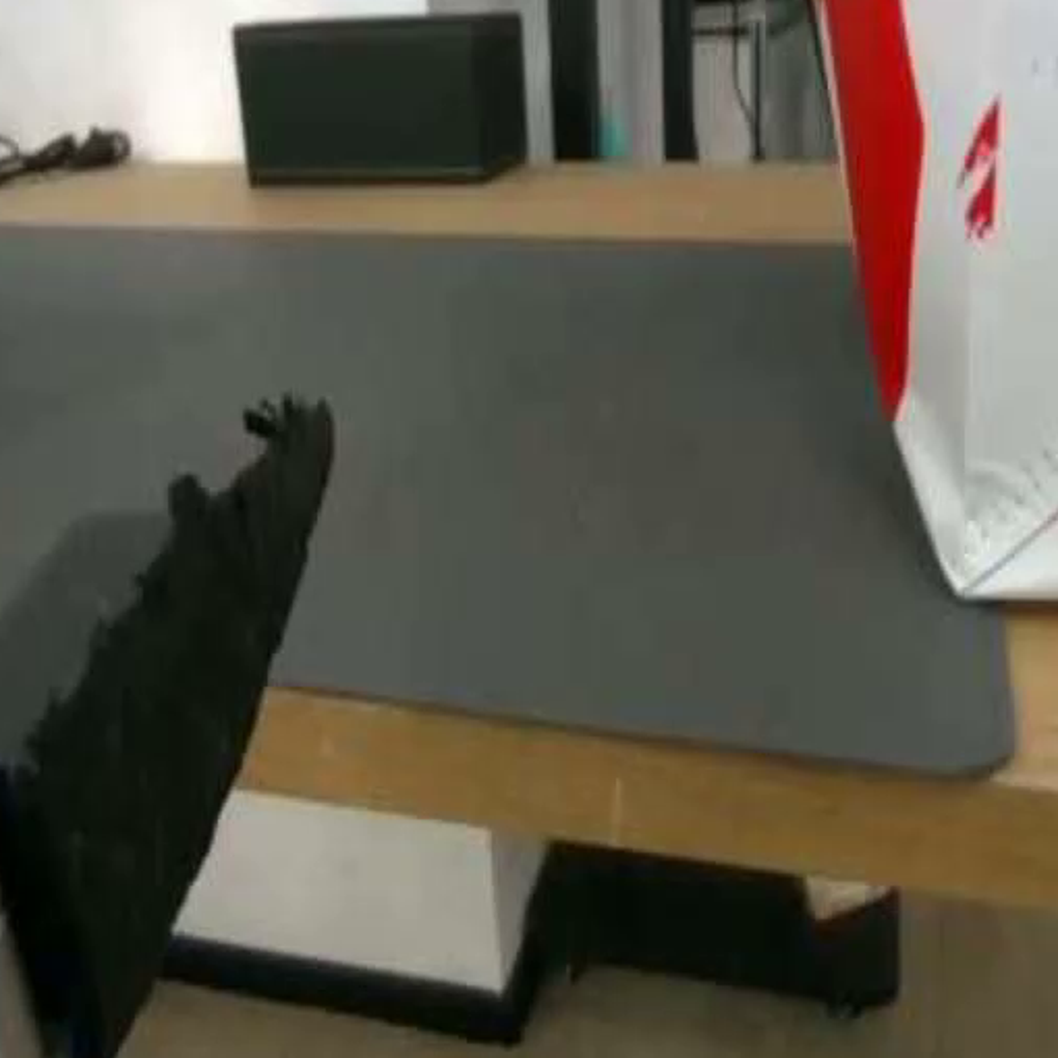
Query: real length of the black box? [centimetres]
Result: Roughly 22.4 cm at its longest.
